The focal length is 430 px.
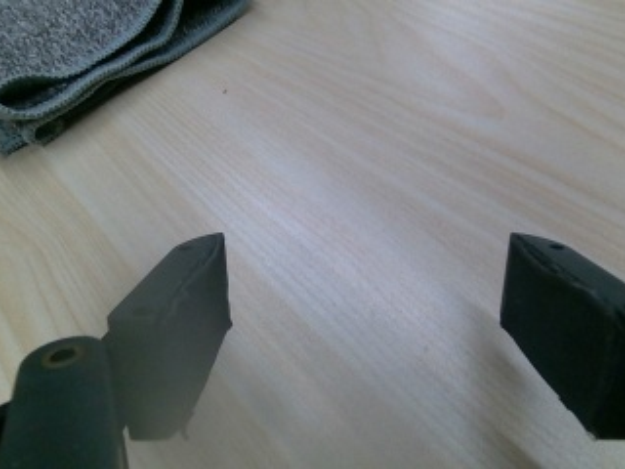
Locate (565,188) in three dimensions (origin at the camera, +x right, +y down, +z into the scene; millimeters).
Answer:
(83, -15, 135)

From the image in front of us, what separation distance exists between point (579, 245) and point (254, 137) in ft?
0.39

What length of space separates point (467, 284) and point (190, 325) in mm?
83

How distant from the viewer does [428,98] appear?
164 millimetres

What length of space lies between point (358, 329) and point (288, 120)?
8.9 cm

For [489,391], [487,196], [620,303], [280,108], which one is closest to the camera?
[620,303]

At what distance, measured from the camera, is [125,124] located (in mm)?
182

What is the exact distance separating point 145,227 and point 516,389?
0.13 m

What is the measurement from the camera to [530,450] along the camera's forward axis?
0.329ft

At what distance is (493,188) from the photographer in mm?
139

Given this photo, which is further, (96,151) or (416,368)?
(96,151)

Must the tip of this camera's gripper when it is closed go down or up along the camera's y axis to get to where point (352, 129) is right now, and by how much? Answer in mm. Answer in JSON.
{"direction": "up", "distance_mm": 46}

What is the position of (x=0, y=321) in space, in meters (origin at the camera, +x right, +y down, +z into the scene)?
(-0.101, 0.028, 0.141)

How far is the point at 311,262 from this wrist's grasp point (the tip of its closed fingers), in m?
0.03

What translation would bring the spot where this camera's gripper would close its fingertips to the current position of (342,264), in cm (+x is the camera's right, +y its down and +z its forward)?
(-0.4, 0.3, 2.1)

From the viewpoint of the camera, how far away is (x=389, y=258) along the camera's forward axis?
132 millimetres

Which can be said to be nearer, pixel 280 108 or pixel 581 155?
pixel 581 155

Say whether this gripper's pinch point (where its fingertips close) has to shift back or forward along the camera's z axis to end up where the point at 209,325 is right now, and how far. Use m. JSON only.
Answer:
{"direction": "back", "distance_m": 0.026}

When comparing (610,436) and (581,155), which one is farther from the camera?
(581,155)

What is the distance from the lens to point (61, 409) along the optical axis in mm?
53

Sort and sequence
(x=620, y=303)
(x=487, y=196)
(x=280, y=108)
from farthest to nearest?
(x=280, y=108) → (x=487, y=196) → (x=620, y=303)

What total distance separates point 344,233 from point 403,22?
0.369ft

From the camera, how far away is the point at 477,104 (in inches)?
6.25

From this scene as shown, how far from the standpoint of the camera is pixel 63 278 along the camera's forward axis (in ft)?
0.48

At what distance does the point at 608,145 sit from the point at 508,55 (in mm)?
56

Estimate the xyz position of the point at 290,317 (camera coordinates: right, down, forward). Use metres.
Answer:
(-0.007, 0.025, 0.127)

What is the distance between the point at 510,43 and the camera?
0.17 meters
